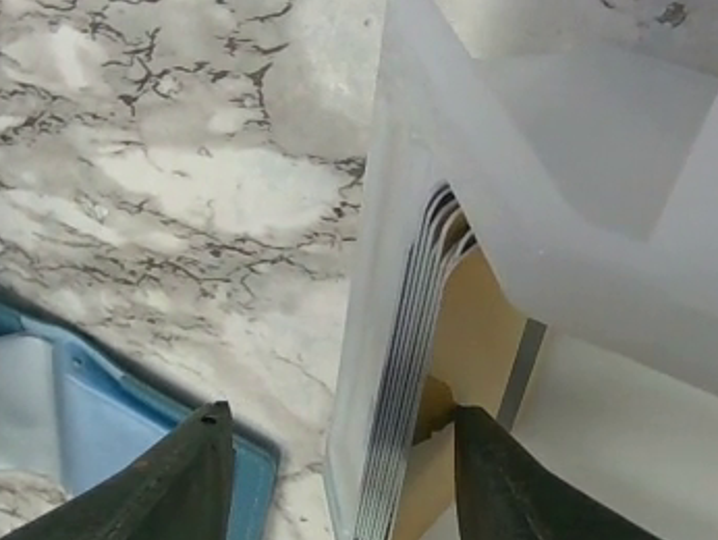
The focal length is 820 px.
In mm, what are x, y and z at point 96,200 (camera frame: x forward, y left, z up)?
(233, 74, 20)

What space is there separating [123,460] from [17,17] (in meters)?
0.15

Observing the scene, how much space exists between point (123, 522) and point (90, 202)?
6.33 inches

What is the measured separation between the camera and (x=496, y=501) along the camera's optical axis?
97 millimetres

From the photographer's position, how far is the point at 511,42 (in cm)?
15.1

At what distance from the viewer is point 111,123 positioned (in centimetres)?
21.3

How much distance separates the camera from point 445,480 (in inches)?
6.08

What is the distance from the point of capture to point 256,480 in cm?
26.2

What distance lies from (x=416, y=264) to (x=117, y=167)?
0.13 m

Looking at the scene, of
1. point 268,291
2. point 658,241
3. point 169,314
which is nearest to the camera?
point 658,241

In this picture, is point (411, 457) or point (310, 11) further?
point (310, 11)

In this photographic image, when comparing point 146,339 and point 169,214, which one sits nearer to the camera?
point 169,214

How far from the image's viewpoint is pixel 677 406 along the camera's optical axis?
167mm

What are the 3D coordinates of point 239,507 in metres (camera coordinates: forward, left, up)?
(0.275, 0.041, -0.081)

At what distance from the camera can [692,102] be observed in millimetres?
125

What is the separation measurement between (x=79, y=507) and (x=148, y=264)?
5.81 inches

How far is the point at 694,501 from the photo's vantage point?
0.572ft

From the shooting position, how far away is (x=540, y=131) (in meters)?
0.11

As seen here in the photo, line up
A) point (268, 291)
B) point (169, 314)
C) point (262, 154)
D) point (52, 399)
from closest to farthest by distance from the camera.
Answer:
point (262, 154)
point (268, 291)
point (169, 314)
point (52, 399)

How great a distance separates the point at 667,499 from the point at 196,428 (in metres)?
0.11

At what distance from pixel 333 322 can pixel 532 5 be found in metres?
0.10

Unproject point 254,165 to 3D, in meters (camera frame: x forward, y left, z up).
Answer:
(0.197, 0.025, 0.025)

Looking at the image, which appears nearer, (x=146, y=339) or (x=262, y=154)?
(x=262, y=154)
